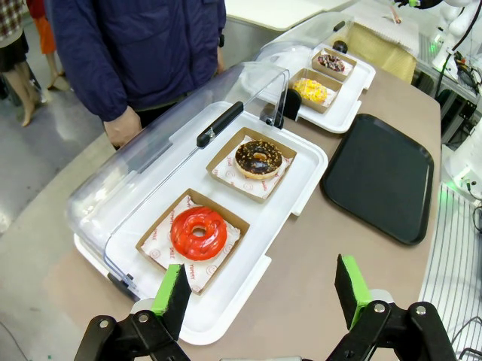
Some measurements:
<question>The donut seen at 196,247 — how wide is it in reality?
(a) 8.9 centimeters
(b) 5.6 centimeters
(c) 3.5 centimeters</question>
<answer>(a)</answer>
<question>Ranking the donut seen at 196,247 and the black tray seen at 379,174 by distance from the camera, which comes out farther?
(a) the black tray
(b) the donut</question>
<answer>(a)</answer>
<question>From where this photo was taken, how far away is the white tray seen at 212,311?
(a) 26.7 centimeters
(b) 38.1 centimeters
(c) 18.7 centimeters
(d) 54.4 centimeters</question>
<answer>(b)</answer>
